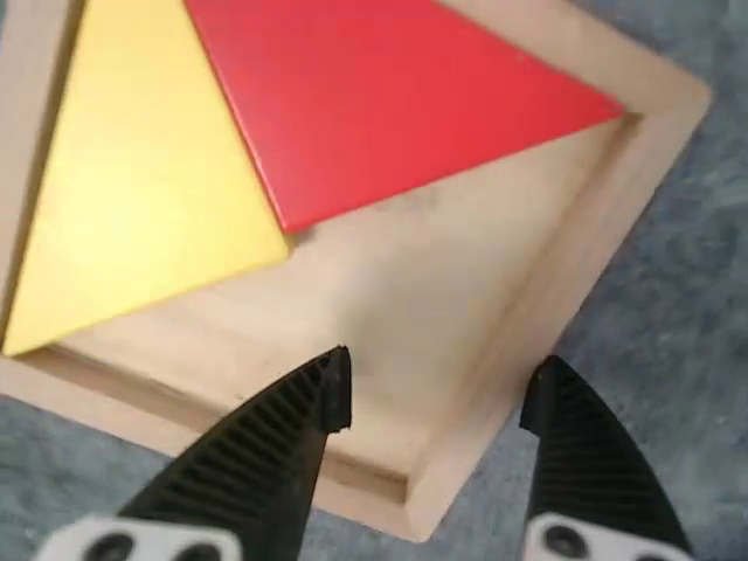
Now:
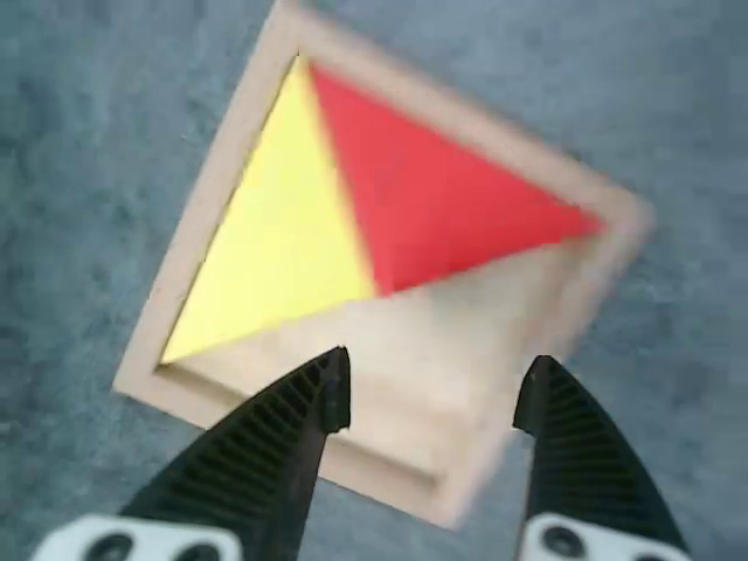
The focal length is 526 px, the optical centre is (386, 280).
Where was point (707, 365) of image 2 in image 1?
out of view
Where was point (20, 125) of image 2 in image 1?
out of view
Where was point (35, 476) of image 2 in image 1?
out of view
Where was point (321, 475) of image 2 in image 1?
hidden
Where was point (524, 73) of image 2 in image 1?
out of view
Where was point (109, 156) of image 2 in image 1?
out of view
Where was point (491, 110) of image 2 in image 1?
out of view
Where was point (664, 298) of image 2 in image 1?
[728, 203]
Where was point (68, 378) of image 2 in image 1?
out of view
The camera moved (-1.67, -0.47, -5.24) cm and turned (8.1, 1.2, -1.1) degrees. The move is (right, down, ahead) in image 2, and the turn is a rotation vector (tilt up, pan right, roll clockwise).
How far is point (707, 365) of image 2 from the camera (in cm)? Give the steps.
Same point in image 1: out of view, so can't triangulate
Depth ≈ 17.8 cm
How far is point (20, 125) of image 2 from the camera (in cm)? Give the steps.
Same point in image 1: out of view, so can't triangulate
Depth ≈ 15.5 cm
